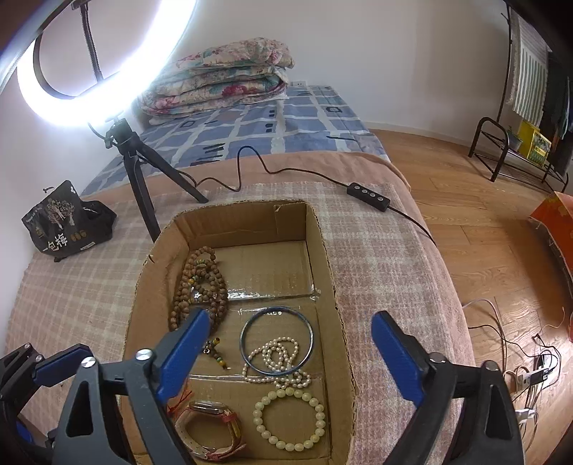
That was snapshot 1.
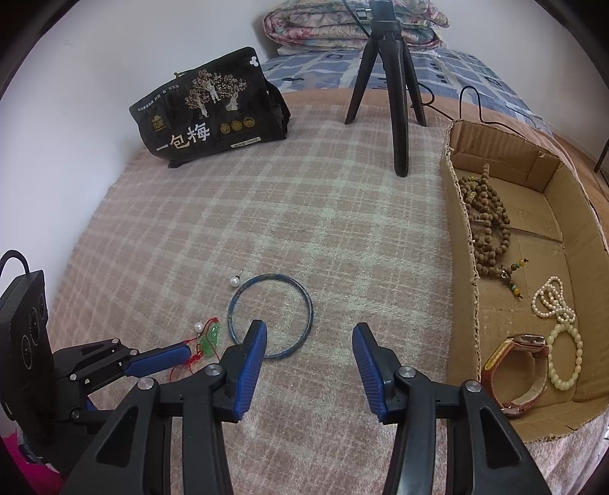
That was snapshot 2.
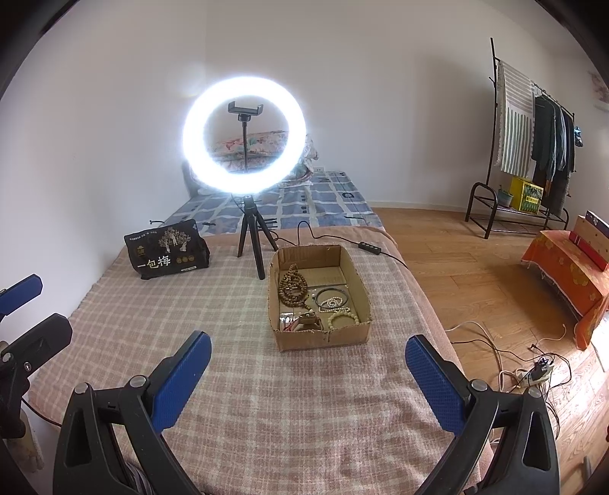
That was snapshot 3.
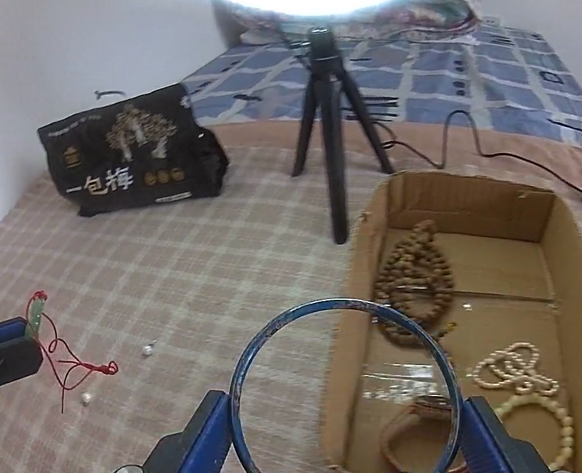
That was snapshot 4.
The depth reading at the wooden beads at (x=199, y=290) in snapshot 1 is 226 mm.
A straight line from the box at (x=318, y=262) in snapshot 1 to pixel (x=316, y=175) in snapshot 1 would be 217 mm long.
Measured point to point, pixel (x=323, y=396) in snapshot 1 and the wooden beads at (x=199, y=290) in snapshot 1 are 167 mm apart.
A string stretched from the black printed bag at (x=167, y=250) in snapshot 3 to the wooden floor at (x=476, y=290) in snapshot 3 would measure 1335 mm.
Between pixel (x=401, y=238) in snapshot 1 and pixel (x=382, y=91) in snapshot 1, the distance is 1435 mm.
